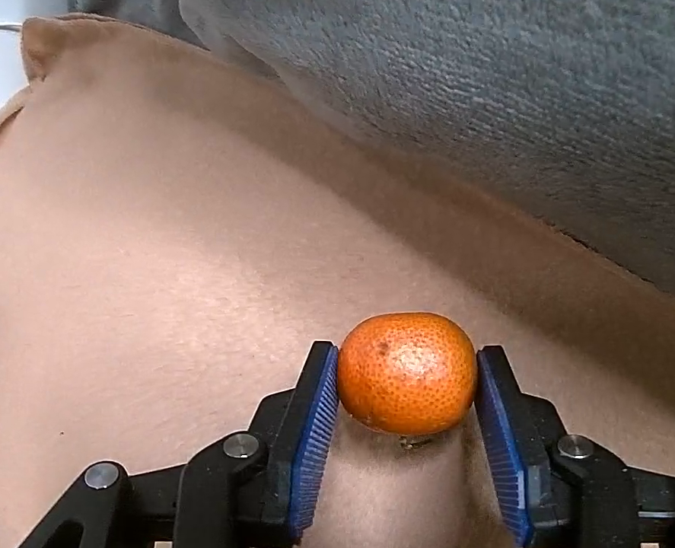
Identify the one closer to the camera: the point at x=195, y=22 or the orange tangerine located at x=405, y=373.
Going with the orange tangerine located at x=405, y=373.
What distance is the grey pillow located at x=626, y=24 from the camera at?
Roughly 2.0 inches from the viewpoint.
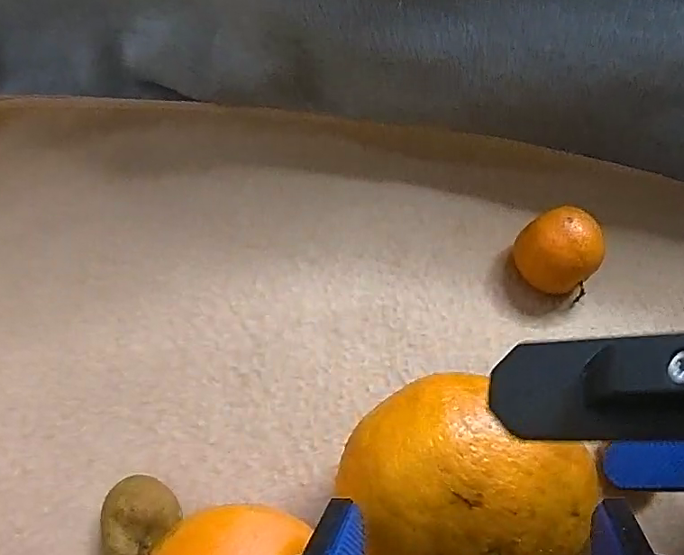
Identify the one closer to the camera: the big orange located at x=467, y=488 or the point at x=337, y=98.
Going with the big orange located at x=467, y=488.
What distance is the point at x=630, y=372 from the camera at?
Roughly 2.9 inches from the viewpoint.
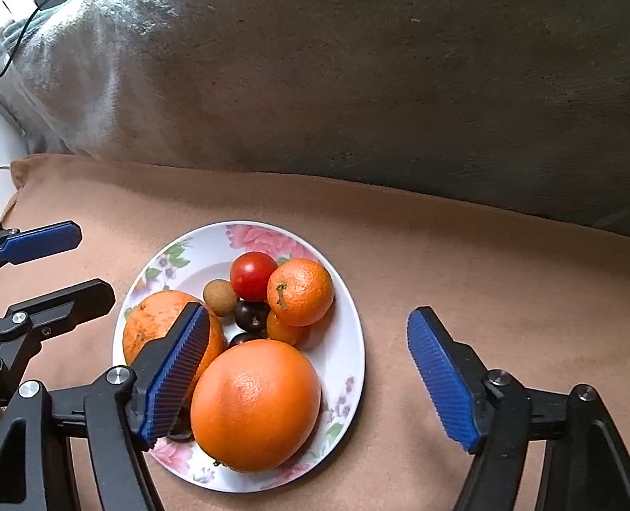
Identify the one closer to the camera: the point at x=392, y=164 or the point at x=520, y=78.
Going with the point at x=520, y=78.
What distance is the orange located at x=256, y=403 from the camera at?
Roughly 5.3 inches from the viewpoint.
